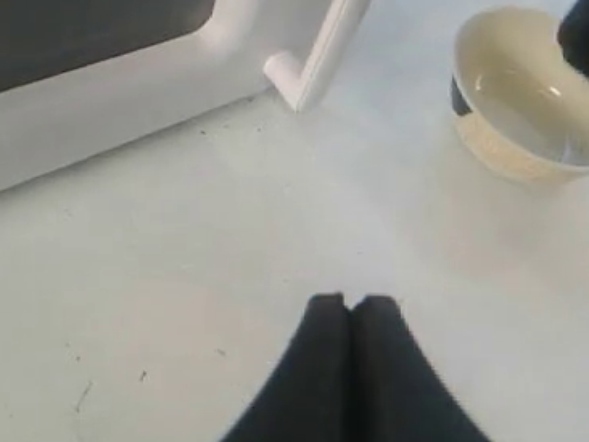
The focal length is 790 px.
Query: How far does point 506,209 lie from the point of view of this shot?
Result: 18.4 in
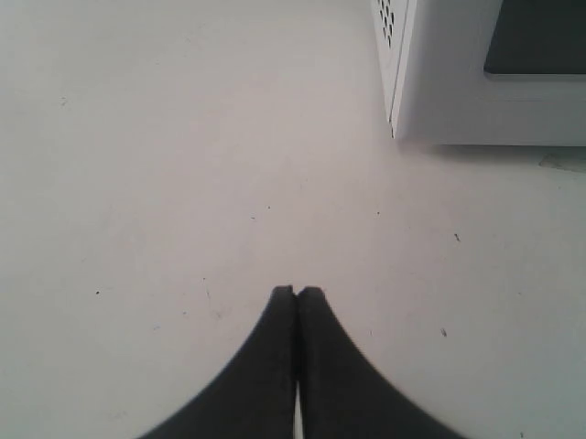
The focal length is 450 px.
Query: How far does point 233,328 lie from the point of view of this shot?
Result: 10.0 in
